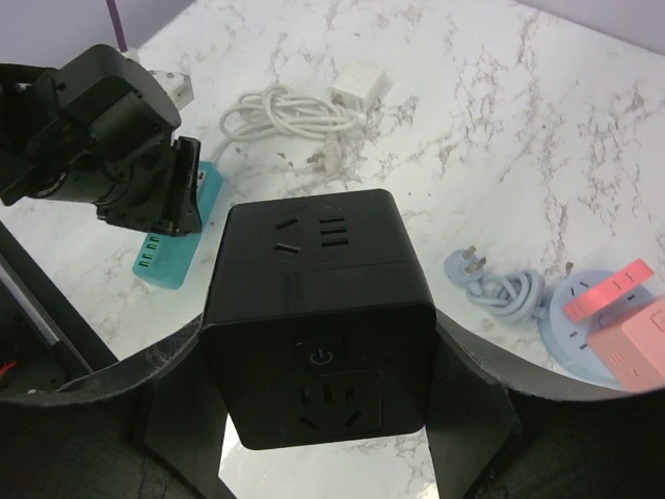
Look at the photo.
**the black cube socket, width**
5.7 centimeters

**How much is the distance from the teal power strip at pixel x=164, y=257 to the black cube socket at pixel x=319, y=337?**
38.4 centimeters

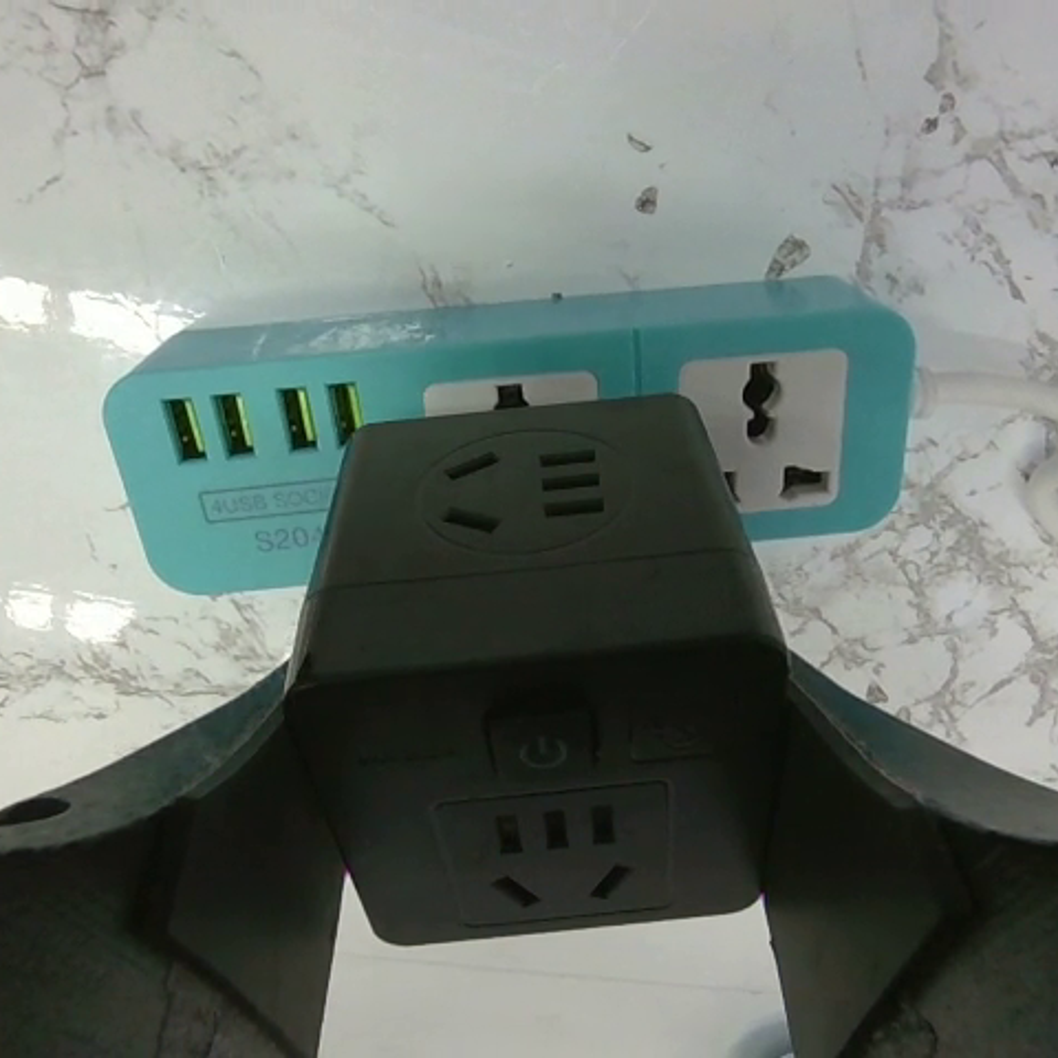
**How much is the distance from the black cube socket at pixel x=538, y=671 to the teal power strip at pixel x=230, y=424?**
10.2 centimeters

